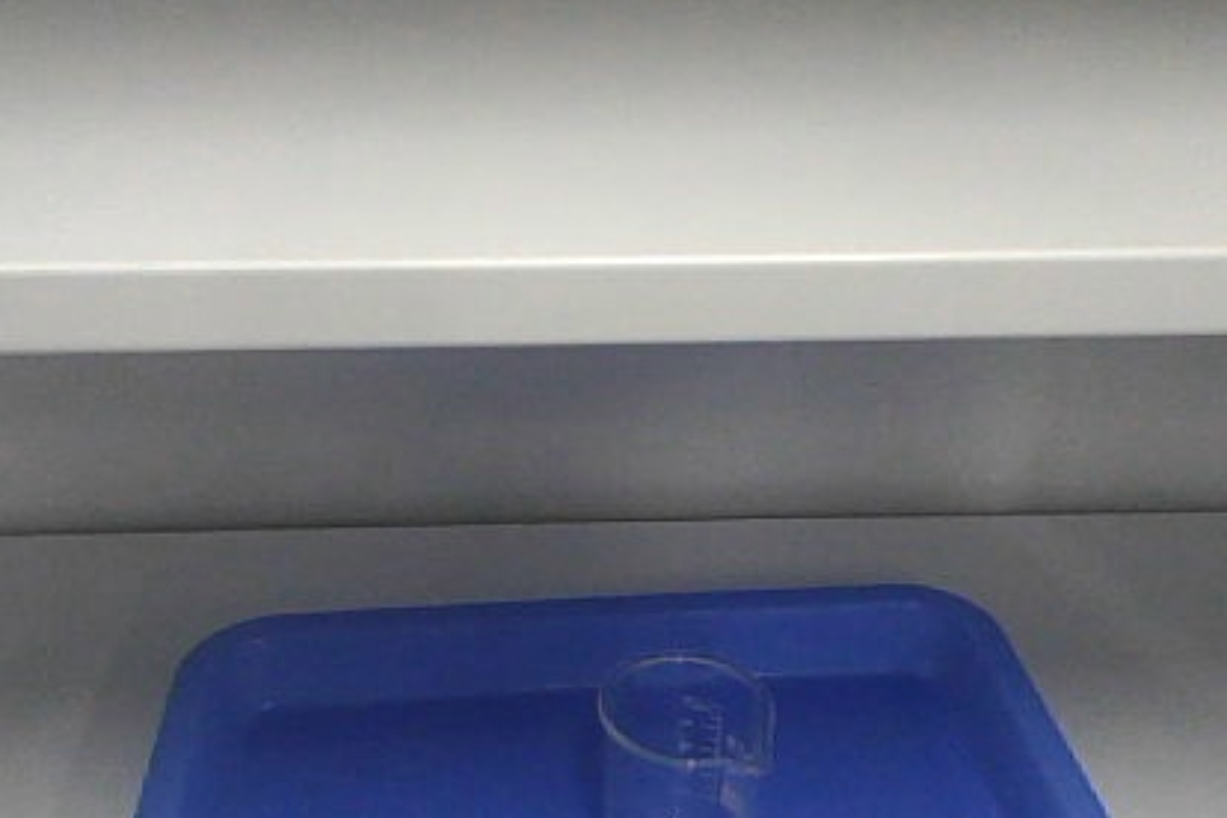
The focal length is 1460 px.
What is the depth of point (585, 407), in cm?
72.0
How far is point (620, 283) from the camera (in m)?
0.296
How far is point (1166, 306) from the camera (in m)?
0.304
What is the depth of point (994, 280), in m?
0.298
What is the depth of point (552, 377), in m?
0.713
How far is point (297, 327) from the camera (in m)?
0.295
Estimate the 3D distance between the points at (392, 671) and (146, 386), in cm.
20.6
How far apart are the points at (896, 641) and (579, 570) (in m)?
0.159
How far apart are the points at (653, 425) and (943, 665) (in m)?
0.193
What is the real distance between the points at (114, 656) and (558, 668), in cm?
19.6
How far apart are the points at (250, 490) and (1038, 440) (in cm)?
39.6
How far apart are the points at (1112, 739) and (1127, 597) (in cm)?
10.9
